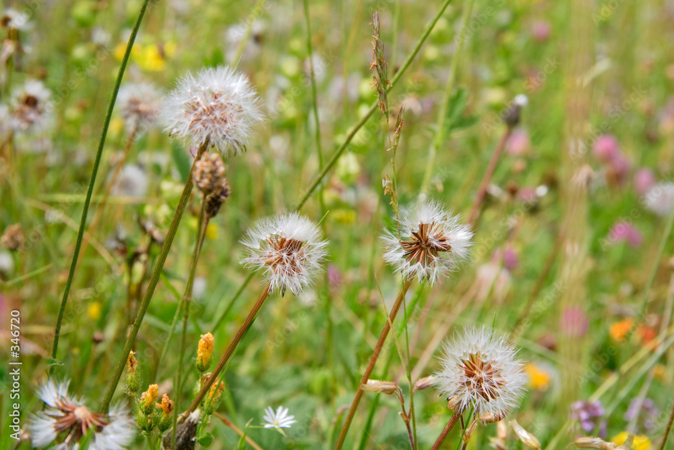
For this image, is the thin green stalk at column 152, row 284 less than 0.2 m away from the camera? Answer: no
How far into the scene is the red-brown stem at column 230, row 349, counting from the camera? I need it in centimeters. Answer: The camera is 28.8 cm from the red-brown stem at column 230, row 349.
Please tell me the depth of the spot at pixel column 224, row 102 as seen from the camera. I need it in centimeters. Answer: Estimated at 30.8 cm.
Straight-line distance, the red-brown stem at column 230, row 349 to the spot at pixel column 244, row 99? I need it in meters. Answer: My estimate is 0.103 m.
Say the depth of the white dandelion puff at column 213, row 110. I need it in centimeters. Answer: Roughly 30.6 cm from the viewpoint.
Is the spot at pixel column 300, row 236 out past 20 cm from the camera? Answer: yes
